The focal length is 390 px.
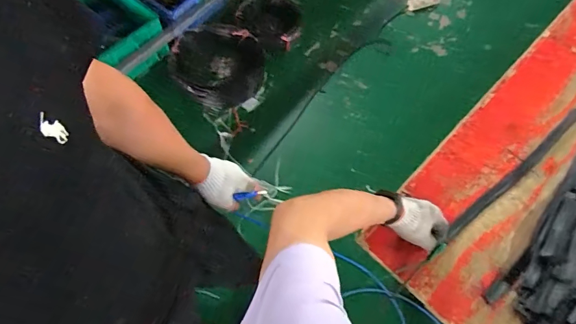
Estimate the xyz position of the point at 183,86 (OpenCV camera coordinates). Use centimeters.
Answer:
(-45.6, -33.1, 169.6)

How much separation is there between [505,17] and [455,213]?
1615 mm

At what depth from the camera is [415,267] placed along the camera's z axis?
73.0 cm

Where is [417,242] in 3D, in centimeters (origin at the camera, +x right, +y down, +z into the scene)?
(22.5, 14.1, 67.7)

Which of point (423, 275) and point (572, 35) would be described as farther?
point (572, 35)

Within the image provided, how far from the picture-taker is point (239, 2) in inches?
74.22

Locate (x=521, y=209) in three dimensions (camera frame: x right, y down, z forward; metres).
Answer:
(0.472, 0.096, 0.785)

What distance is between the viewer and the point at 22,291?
1.461 ft

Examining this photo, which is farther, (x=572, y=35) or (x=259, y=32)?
(x=259, y=32)

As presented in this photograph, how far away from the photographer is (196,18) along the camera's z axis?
181.4cm

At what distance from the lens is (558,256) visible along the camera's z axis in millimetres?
715

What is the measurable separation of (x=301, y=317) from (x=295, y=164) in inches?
54.38

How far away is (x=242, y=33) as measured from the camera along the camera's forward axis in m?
1.847

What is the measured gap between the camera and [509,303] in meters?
0.719

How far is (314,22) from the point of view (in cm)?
194.4

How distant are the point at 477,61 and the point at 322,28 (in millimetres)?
760

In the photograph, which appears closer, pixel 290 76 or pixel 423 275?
pixel 423 275

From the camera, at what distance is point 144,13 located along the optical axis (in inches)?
68.57

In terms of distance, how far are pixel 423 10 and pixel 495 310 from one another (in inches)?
65.76

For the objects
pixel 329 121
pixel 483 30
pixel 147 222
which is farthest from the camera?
pixel 483 30

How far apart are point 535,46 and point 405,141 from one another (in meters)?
0.751

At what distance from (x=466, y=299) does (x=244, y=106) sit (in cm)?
126.5

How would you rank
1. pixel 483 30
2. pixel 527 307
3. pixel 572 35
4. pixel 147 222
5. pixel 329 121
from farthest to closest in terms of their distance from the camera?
pixel 483 30
pixel 329 121
pixel 572 35
pixel 527 307
pixel 147 222
